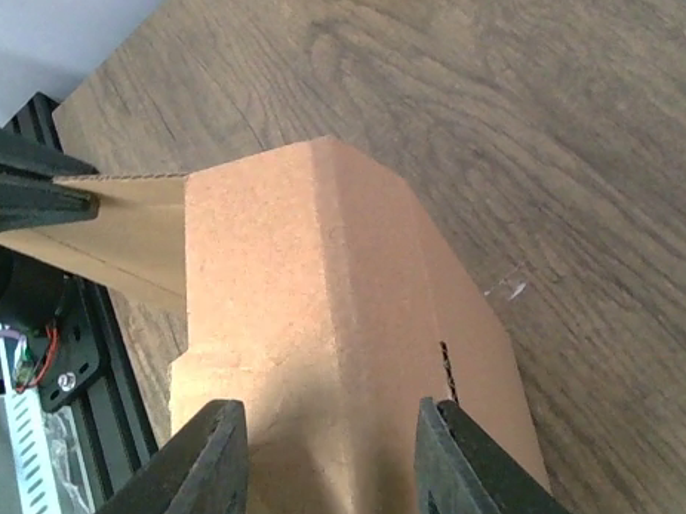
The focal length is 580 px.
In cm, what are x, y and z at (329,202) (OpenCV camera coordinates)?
(-0.3, -1.1, 11.3)

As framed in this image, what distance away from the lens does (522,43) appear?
38.3cm

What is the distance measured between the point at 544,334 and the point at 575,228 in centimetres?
6.2

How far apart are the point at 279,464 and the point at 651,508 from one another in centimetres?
24.4

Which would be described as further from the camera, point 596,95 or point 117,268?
point 596,95

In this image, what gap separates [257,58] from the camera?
0.505 m

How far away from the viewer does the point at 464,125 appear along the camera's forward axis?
15.07 inches

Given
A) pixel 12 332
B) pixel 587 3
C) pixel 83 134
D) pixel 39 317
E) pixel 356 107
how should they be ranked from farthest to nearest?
pixel 83 134, pixel 12 332, pixel 39 317, pixel 356 107, pixel 587 3

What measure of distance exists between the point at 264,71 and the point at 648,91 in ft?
0.987

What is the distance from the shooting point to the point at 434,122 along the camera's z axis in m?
0.395

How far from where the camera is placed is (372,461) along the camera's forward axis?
0.093m

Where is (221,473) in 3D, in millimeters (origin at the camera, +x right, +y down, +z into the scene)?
(-17, 30, 82)

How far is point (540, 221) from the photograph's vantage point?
0.338m

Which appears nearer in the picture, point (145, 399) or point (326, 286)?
point (326, 286)

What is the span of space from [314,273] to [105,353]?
406 millimetres

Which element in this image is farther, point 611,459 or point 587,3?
point 587,3

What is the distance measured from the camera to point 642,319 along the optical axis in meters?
0.297

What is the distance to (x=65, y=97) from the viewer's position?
0.702 meters

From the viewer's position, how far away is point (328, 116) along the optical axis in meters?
0.443

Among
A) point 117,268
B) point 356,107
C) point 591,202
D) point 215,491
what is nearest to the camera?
point 215,491

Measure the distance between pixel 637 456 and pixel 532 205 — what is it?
5.60 inches

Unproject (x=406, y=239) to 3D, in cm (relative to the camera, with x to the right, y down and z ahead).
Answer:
(1.5, -0.4, 13.9)

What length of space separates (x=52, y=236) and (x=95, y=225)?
27 mm
